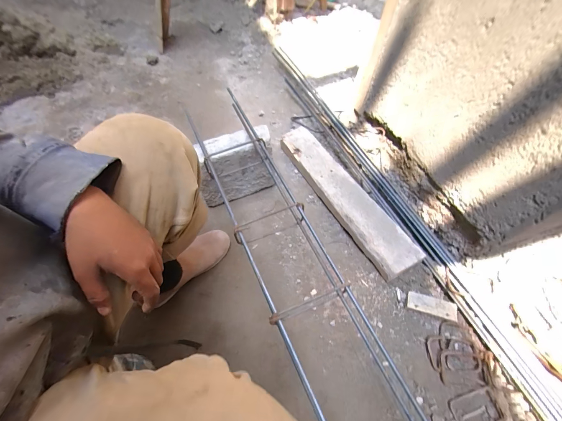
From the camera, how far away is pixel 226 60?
123.3 cm

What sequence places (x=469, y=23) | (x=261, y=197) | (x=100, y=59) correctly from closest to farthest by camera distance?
(x=469, y=23) → (x=261, y=197) → (x=100, y=59)

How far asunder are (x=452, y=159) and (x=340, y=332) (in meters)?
0.471

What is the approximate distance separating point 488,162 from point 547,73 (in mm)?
159

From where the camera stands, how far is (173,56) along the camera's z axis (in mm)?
1239

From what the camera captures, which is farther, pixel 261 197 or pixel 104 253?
pixel 261 197

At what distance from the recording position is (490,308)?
576 mm

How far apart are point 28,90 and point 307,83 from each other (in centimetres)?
117.6

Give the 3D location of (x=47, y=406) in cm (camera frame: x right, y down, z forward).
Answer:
(-22.2, 18.7, 23.9)

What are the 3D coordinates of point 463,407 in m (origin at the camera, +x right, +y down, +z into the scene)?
(0.376, 0.406, 0.517)

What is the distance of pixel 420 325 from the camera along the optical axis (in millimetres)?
590

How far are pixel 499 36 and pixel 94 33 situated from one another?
1714 millimetres

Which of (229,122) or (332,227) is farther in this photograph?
(229,122)

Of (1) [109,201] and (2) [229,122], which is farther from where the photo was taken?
(2) [229,122]

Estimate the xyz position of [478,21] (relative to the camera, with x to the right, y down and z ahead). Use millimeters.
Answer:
(336, -322, 425)

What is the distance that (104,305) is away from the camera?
0.921ft

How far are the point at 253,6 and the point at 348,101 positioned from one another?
0.756 meters

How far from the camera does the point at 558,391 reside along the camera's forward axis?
0.495 meters

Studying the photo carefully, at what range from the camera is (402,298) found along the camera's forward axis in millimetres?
625

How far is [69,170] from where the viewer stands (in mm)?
266

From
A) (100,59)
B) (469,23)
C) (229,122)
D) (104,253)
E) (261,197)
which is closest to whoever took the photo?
(104,253)

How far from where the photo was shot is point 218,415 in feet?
0.576

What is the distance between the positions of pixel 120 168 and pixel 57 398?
9.81 inches
